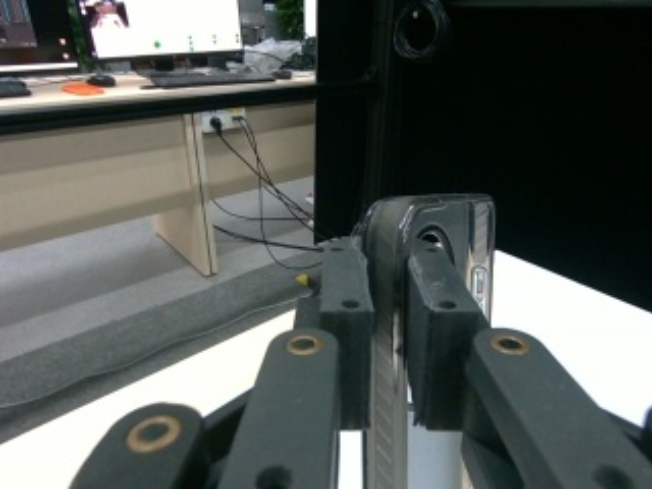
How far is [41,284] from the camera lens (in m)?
1.808

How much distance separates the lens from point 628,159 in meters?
0.974

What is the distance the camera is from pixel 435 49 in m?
1.203

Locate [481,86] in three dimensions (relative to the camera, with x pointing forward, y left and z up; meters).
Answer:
(1.189, -0.428, 0.432)

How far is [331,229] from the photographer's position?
1666mm

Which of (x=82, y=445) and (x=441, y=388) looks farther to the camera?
(x=82, y=445)

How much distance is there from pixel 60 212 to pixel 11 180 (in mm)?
160

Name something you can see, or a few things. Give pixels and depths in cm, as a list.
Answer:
- dark phone case [445, 219]: 10.3 cm

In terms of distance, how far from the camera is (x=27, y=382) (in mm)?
1340

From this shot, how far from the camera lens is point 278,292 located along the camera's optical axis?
68.81 inches

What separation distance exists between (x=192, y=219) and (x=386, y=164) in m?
0.799

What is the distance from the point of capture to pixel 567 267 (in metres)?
1.160

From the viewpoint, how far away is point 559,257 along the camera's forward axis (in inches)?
46.03

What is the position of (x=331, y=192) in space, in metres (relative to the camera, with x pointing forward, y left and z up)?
(1.584, -0.021, 0.185)

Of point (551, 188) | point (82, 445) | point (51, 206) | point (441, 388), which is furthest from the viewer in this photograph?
point (51, 206)

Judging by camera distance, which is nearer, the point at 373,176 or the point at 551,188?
the point at 551,188

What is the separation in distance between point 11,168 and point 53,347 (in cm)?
58.3

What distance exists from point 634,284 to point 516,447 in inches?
48.34
